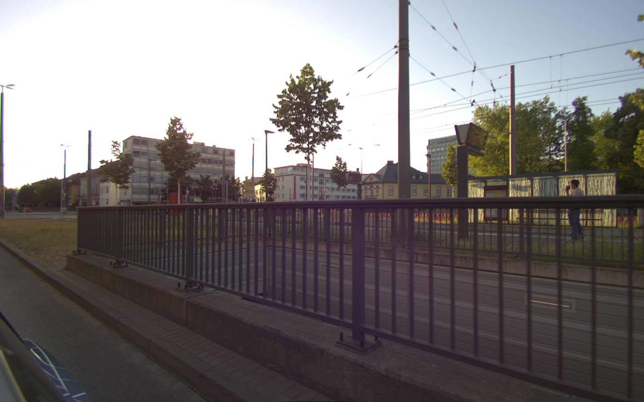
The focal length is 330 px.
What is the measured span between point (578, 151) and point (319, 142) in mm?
54665

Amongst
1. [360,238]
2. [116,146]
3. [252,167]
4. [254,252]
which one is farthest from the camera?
[252,167]

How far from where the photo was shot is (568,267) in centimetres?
567

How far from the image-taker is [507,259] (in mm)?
6316

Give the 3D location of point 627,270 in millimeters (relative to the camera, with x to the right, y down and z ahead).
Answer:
(4705, 1049, 5077)

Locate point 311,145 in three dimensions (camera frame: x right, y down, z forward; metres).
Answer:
(-0.22, -1.90, 11.96)

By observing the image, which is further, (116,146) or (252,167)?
(252,167)

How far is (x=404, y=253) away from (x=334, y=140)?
6171 millimetres

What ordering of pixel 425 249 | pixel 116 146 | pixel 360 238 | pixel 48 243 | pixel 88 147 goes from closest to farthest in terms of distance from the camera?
pixel 425 249 < pixel 360 238 < pixel 48 243 < pixel 116 146 < pixel 88 147

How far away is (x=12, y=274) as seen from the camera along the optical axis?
7604 mm

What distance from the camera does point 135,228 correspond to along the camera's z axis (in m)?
5.01

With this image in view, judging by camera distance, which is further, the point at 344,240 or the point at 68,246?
the point at 68,246

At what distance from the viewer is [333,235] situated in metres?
9.81

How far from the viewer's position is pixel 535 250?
7553 millimetres

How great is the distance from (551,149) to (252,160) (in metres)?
56.8

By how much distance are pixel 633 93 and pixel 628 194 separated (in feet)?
26.5

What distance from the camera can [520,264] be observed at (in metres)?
6.04

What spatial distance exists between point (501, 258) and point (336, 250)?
3980 millimetres

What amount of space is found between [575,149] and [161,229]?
204 ft

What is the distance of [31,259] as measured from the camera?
357 inches

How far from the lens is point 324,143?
1254cm

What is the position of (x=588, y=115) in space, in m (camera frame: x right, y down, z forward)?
(41.89, -12.59, 51.55)
